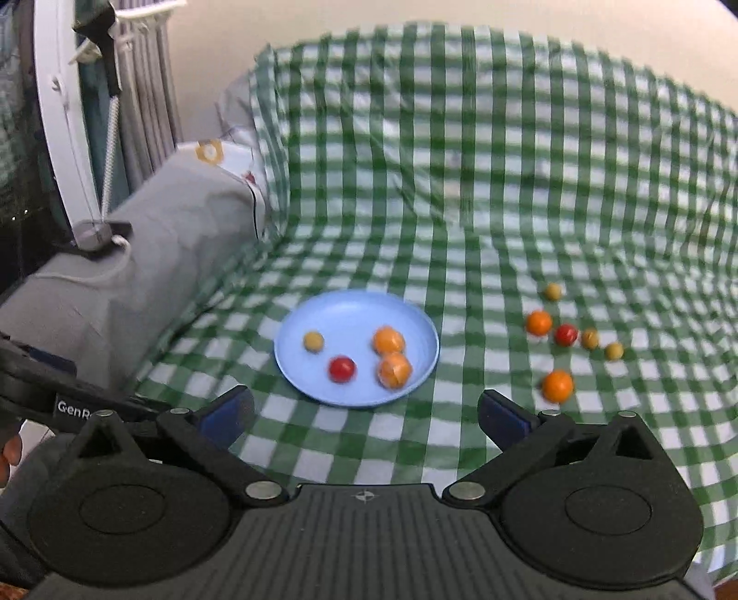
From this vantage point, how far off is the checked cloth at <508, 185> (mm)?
606 millimetres
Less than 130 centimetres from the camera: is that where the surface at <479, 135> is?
yes
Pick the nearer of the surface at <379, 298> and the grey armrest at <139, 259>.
the grey armrest at <139, 259>
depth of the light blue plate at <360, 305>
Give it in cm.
48.6 centimetres
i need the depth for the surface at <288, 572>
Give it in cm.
3.7 centimetres
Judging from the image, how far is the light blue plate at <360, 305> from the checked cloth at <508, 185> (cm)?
39.1 centimetres
